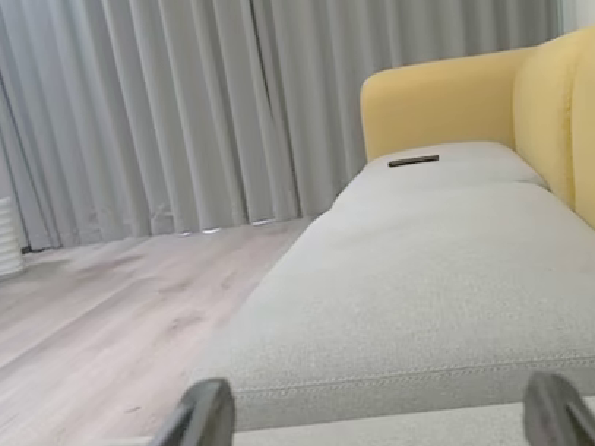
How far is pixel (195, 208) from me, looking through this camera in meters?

4.13 m

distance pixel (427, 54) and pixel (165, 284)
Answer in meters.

1.83 m

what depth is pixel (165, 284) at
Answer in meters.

2.87 m

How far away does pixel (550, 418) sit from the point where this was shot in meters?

0.09 m

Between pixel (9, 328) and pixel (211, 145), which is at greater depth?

pixel (211, 145)

